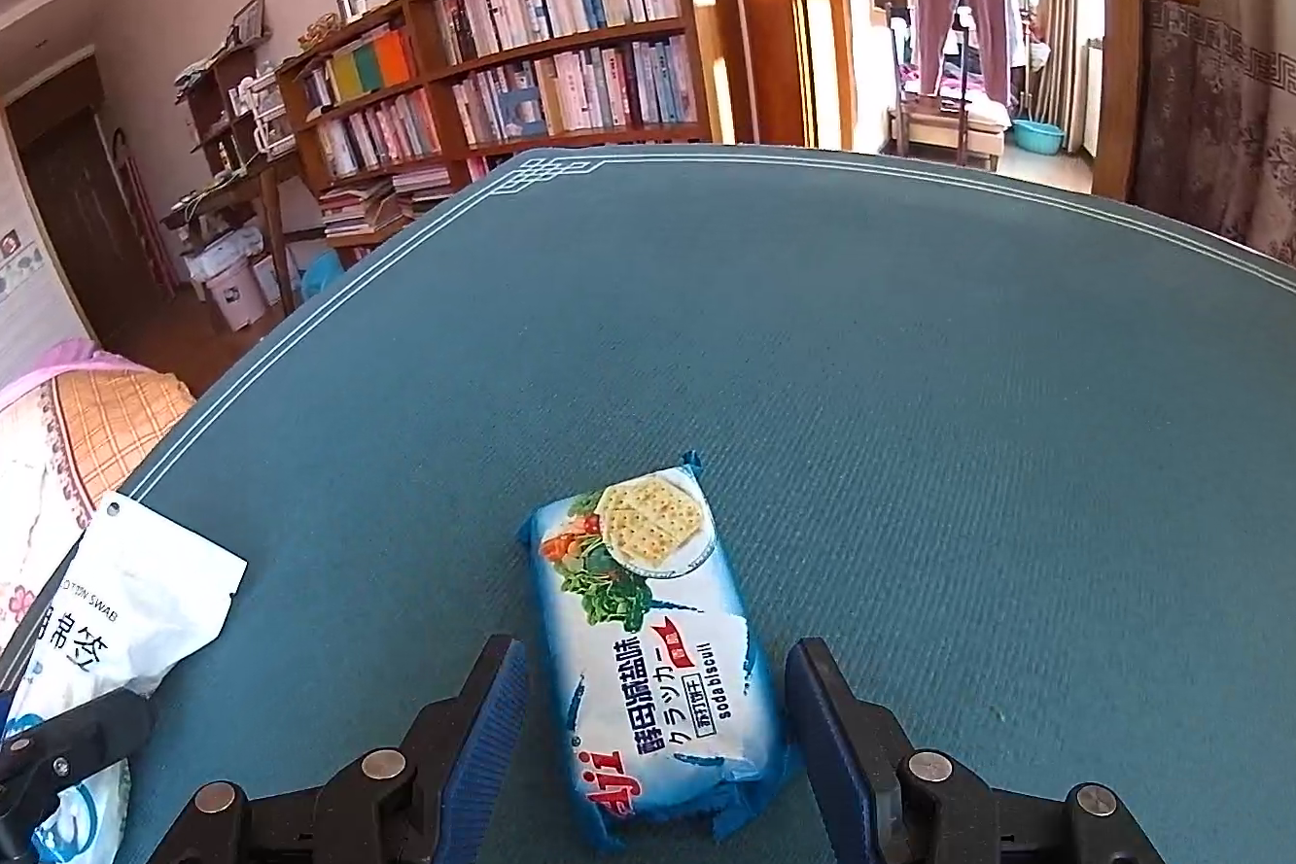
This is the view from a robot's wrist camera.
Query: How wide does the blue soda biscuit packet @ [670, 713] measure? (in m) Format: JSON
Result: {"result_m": 0.041}
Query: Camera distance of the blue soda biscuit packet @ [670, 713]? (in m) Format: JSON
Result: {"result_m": 0.108}
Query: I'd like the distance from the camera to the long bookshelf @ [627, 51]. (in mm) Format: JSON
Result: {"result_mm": 1070}
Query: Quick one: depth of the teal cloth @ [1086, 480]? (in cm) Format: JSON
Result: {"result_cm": 14.7}
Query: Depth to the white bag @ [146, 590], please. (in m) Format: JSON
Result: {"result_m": 0.151}
